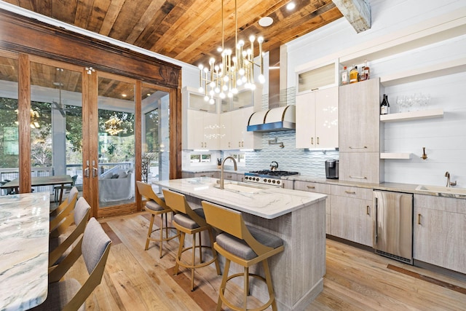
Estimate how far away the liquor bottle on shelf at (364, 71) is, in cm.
303.9
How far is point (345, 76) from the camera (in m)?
3.22
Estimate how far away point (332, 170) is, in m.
3.30
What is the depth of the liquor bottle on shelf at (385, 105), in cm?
285.5
